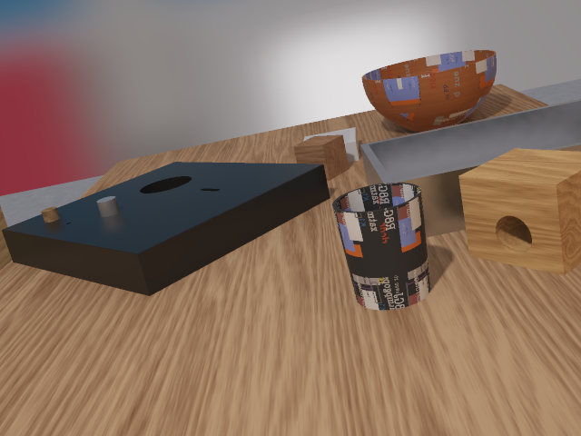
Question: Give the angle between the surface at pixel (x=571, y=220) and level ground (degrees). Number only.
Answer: 90

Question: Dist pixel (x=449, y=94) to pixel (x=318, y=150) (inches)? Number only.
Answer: 6.6

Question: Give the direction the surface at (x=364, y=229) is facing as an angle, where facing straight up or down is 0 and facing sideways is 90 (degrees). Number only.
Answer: 87

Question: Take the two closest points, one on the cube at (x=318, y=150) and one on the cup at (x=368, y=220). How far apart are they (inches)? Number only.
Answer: 10.0

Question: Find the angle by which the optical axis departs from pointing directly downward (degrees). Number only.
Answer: 72

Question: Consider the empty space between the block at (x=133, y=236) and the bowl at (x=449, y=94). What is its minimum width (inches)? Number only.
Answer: 7.0

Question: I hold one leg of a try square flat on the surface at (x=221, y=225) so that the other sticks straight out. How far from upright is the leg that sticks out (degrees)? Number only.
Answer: 90

